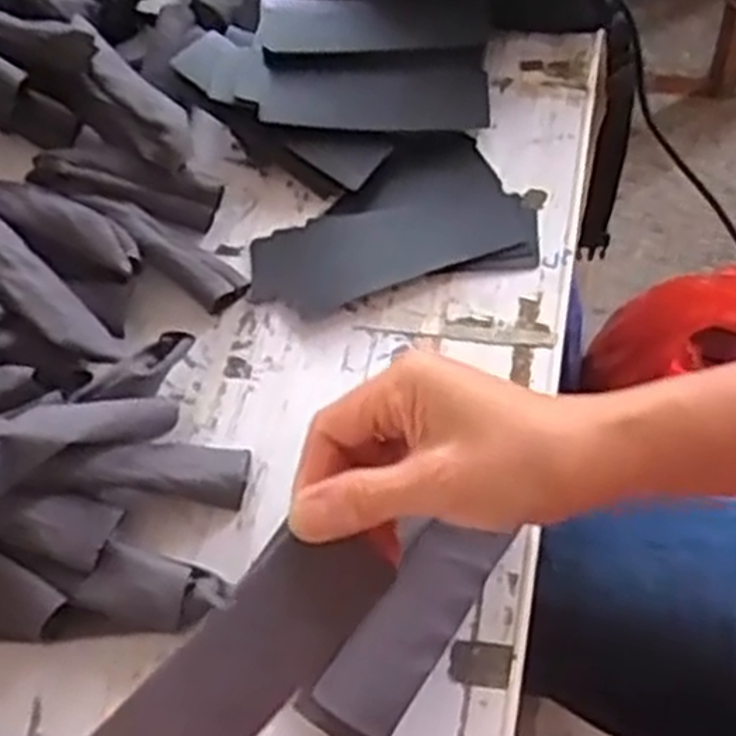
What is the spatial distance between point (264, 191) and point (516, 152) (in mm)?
171

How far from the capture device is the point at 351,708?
516 mm

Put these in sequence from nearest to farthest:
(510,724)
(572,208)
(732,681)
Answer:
(510,724)
(732,681)
(572,208)

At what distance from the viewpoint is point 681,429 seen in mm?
394

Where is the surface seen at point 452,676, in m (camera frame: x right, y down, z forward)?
(0.046, 0.160, 0.538)

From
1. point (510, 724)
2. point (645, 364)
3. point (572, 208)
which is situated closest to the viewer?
point (510, 724)

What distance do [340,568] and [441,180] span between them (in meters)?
0.33

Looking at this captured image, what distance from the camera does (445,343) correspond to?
0.62 metres

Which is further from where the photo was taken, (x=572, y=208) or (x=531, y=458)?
(x=572, y=208)

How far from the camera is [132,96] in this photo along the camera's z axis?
676 millimetres

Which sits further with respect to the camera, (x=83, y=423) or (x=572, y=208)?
(x=572, y=208)

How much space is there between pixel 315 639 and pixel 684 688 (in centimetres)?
29.5

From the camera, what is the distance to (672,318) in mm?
1114

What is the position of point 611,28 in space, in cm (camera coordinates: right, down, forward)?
(16.8, -23.6, 66.7)

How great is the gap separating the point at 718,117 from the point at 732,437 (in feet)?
4.21

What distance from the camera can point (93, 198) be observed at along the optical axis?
668 millimetres

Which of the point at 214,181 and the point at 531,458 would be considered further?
the point at 214,181

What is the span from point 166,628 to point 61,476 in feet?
0.32

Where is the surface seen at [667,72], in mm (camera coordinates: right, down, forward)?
(500, -496, 1600)

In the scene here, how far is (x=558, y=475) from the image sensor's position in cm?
38.4

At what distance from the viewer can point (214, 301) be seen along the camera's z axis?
2.109ft

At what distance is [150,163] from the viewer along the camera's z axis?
663 millimetres

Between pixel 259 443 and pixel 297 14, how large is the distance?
28.9 cm
